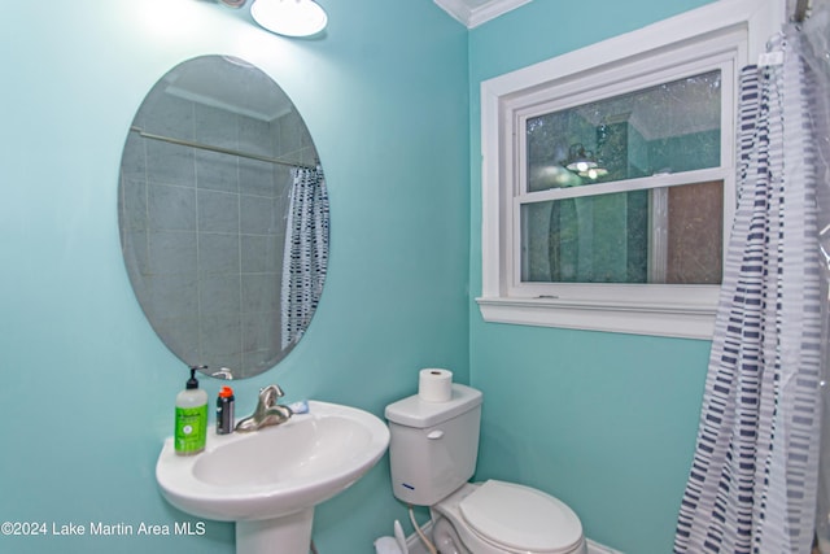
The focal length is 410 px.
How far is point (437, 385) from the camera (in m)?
1.552
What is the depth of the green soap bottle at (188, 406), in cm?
98.5
